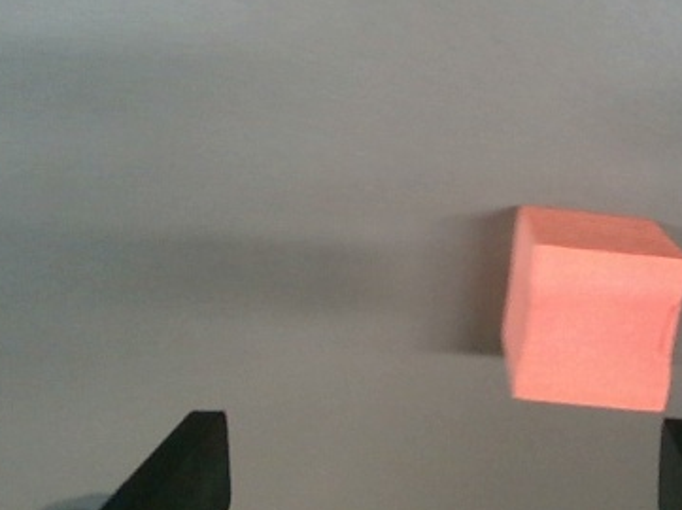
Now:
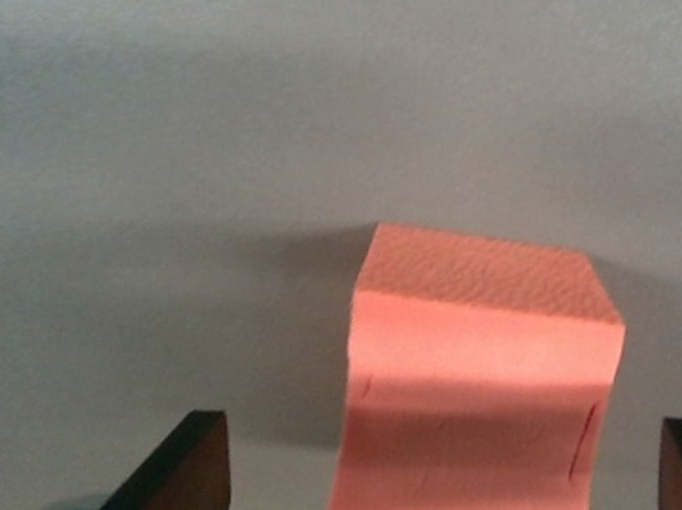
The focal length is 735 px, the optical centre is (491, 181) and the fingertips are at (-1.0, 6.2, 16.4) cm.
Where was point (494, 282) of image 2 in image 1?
[607, 238]
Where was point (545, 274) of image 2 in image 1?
[633, 233]
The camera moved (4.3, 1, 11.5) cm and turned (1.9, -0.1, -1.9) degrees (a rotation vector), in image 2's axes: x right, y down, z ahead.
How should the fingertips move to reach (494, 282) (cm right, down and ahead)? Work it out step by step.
Match in image 1: (607, 238)
Lens distortion: small
Corrected for the turn = (607, 238) rotated by (-1.9, 0.1, 1.9) degrees = (606, 266)
Parallax in x = 606 - 494 = 112 px
Pixels from centre = 606 - 491 = 115 px
Depth = (focal length × move right - pixels from centre × move ahead) / parallax = (735 × 4.3 - 115 × 11.5) / 112 = (3160.5 - 1322.5) / 112 = 1838 / 112 = 16.4 cm
Right of the camera = (x - centre x) × depth / focal length = (494 - 491) × 16.4 / 735 = 0.1 cm
Down from the camera = (y - centre y) × depth / focal length = (282 - 181) × 16.4 / 735 = 2.3 cm
From the fingertips = (right, down, depth) - fingertips = (0.1, 2.3, 16.4) - (-1.0, 6.2, 16.4) = (1.1, -3.9, 0.0) cm
Between the fingers? no
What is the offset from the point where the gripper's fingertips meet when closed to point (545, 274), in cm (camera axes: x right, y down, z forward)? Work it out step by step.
Match in image 1: (633, 233)
Lens distortion: small
Corrected for the turn = (633, 233) rotated by (-1.9, 0.1, 1.9) degrees = (633, 262)
Parallax in x = 633 - 545 = 88 px
Pixels from centre = 633 - 491 = 142 px
Depth = (focal length × move right - pixels from centre × move ahead) / parallax = (735 × 4.3 - 142 × 11.5) / 88 = (3160.5 - 1633) / 88 = 1527.5 / 88 = 17.4 cm
Right of the camera = (x - centre x) × depth / focal length = (545 - 491) × 17.4 / 735 = 1.3 cm
Down from the camera = (y - centre y) × depth / focal length = (274 - 181) × 17.4 / 735 = 2.2 cm
From the fingertips = (right, down, depth) - fingertips = (1.3, 2.2, 17.4) - (-1.0, 6.2, 16.4) = (2.3, -4.0, 1.0) cm
Between the fingers? no
